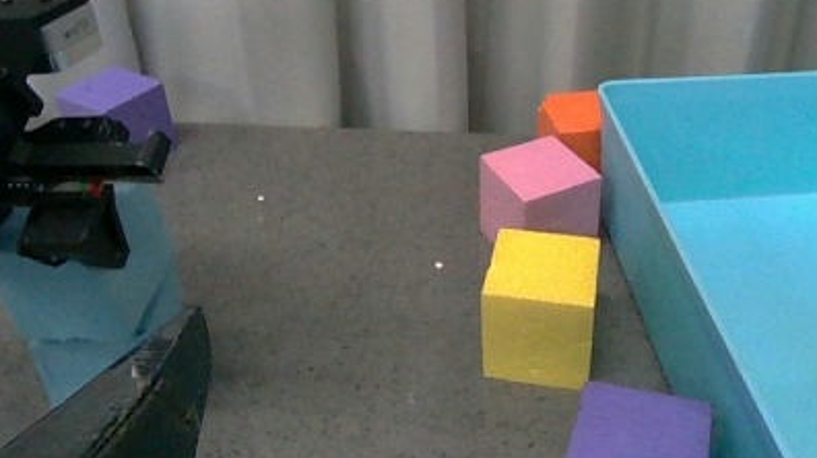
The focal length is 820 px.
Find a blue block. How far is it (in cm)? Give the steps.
Pixel: (71, 300)
Edges: (0, 292), (171, 252)
Apparent span = sqrt((171 - 0)^2 + (292 - 252)^2) = 176 px
Physical span ≈ 8.6 cm
Distance from the camera = focal length * physical span / apparent span = 820 * 8.6 / 176 = 40.1 cm
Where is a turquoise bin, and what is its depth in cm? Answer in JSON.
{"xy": [785, 207], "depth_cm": 60.0}
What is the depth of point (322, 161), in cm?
66.3
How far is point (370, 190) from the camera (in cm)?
62.7
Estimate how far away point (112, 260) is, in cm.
35.3
